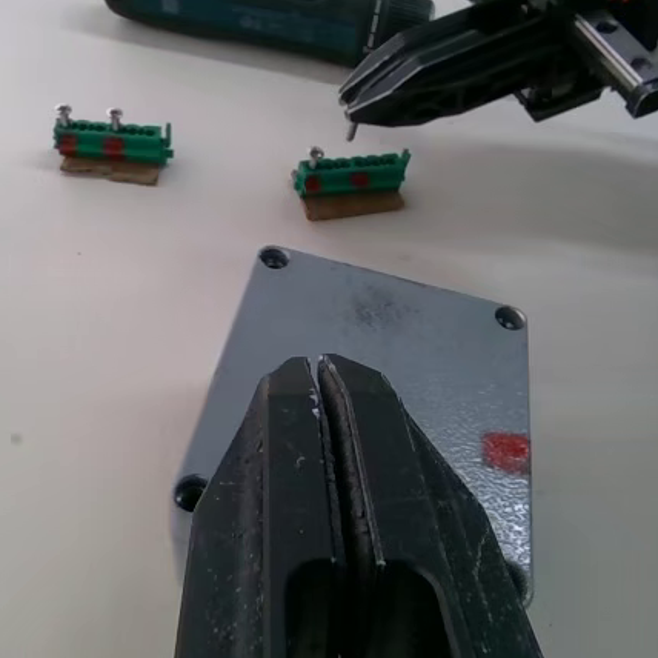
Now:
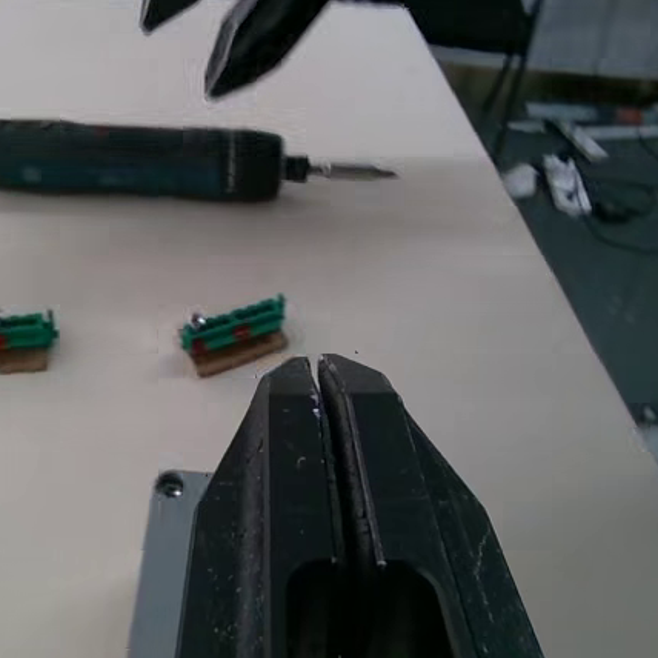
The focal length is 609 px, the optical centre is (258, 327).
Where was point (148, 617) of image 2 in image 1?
[239, 366]
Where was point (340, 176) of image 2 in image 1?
hidden
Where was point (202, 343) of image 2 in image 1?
[316, 184]
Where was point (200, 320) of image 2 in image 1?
[318, 156]
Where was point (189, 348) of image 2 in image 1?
[302, 187]
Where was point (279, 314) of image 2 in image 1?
[400, 171]
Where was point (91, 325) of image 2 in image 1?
[206, 154]
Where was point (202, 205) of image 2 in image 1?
[336, 67]
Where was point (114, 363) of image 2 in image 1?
[224, 191]
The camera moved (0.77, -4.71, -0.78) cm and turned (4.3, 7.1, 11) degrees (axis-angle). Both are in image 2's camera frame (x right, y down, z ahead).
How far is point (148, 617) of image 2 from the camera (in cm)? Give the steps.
In image 1: (239, 366)
Lens distortion: small
Corrected for the turn = (239, 366) rotated by (-4.3, -7.1, -11) degrees = (175, 423)
Parallax in y = 423 - 617 = -194 px
Pixels from centre = 423 - 327 = 96 px
Depth = (focal length * move down - pixels from centre * move ahead) / parallax = (609 * (-4.71) - 96 * (-0.78)) / (-194) = (-2868.39 - (-74.88)) / (-194) = -2793.51 / (-194) = 14.4 cm
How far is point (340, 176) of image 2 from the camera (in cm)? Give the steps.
In image 1: hidden, so can't triangulate
Depth by eye: about 37.1 cm
